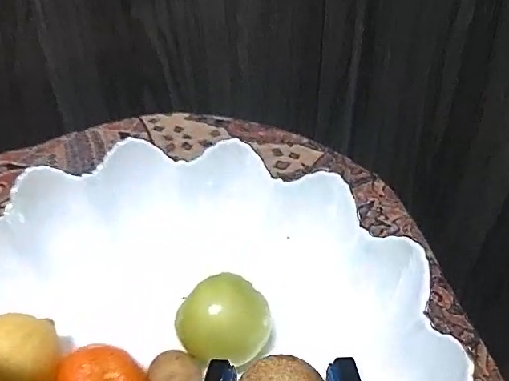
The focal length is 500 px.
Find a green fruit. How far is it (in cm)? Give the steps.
Location: (225, 319)
Endpoints: (192, 355), (256, 291)
Size in the image = sqrt((256 - 192)^2 + (355 - 291)^2) = 91 px
Real size: about 4.4 cm
Depth = focal length * real size / size in the image = 500 * 4.4 / 91 = 24.2 cm
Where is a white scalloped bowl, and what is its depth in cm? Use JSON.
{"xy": [105, 250], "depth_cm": 28.4}
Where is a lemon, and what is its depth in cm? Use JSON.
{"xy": [12, 351], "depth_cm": 20.3}
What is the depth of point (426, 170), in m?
0.458
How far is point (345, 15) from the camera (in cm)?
49.5
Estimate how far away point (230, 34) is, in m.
0.470
